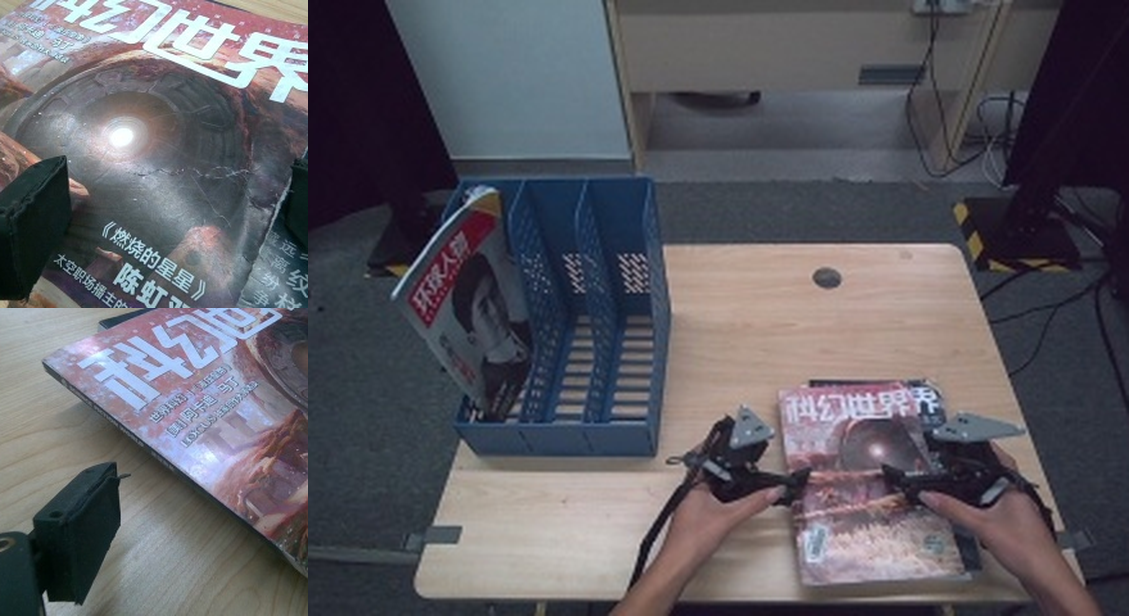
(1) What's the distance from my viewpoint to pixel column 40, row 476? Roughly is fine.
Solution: I'd estimate 14 centimeters.
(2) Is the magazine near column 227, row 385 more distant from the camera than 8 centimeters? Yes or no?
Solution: yes
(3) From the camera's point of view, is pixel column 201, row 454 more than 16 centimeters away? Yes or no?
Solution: no
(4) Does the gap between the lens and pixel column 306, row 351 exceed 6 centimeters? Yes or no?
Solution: yes
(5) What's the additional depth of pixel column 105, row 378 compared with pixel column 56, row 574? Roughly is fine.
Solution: 7 centimeters behind.
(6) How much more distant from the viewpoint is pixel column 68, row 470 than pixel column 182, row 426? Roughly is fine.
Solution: 2 centimeters, approximately.
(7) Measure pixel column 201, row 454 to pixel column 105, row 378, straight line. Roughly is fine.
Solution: 6 centimeters
